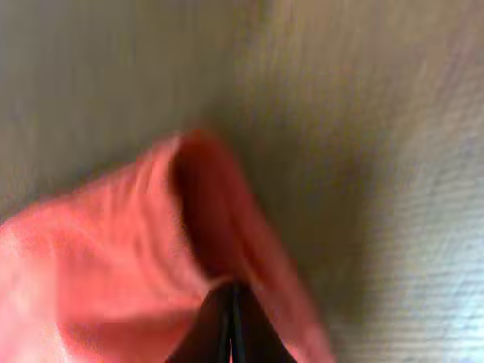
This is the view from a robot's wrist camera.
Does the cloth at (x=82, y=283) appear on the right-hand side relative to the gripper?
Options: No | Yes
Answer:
No
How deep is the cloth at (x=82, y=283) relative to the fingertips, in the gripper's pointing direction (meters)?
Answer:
0.023 meters
